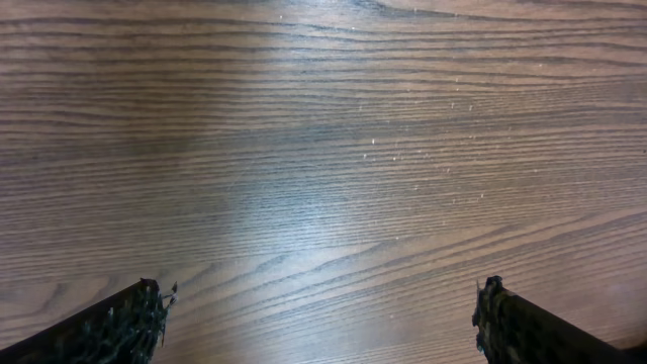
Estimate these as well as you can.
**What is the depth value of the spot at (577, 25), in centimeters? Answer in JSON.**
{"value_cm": 19.4}

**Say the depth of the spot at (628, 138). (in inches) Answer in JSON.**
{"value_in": 9.4}

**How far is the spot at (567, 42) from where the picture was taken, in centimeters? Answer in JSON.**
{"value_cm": 19.7}

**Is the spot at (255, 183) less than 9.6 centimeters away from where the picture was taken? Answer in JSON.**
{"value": false}

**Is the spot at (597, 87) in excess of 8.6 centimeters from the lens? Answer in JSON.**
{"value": true}

